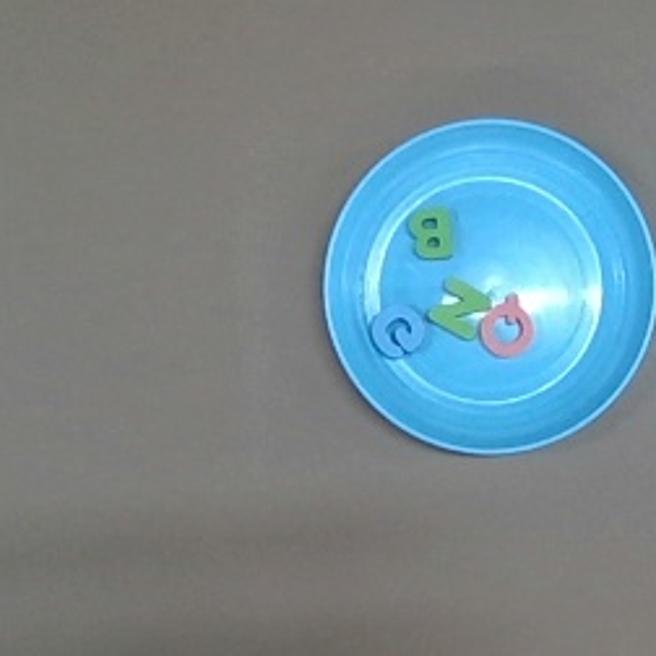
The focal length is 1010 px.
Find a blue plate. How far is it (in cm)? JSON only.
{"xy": [490, 259], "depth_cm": 61.4}
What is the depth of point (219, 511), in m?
0.625
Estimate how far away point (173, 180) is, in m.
0.617
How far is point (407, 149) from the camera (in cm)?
59.3
